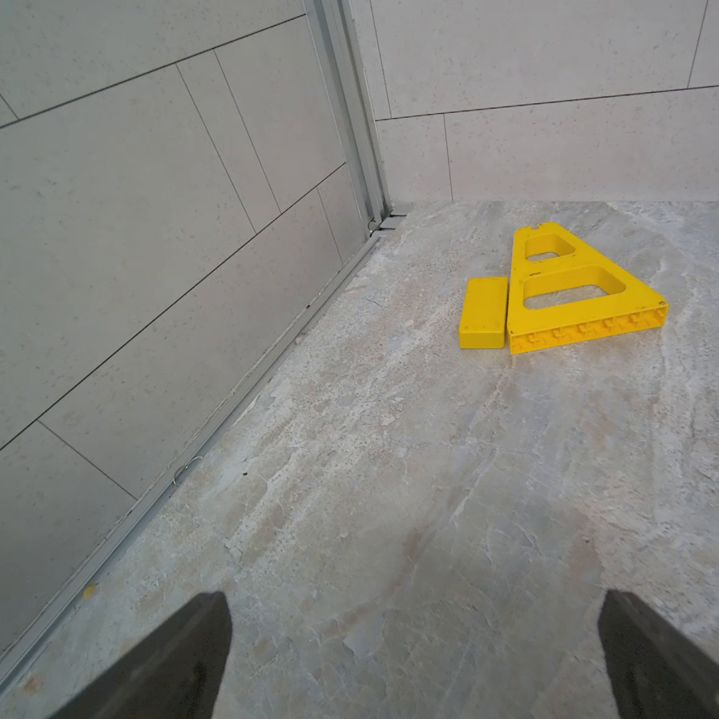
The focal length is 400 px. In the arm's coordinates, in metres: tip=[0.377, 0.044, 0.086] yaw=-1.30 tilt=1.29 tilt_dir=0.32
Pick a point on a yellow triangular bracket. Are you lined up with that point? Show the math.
Yellow triangular bracket: pixel (631, 308)
Where the gripper would land if lowered straight down: (454, 685)
Gap right in the image ≈ 0.123 m
Gap up in the image ≈ 0.168 m
Image right, in the arm's axes = (cos(yaw), sin(yaw)) = (cos(-1.30), sin(-1.30)) = (0.267, -0.964)
Image up, in the arm's axes = (-sin(yaw), cos(yaw)) = (0.964, 0.267)
Move = gap right * image right + gap up * image up = 0.123 * (0.267, -0.964) + 0.168 * (0.964, 0.267) = (0.195, -0.074) m
Goal = tip + move = (0.377, 0.044) + (0.195, -0.074) = (0.572, -0.030) m
Distance to move = sqrt(0.195^2 + (-0.074)^2) = 0.209 m
Lined up (within 0.02 m)? 0.209 >= 0.02, so no
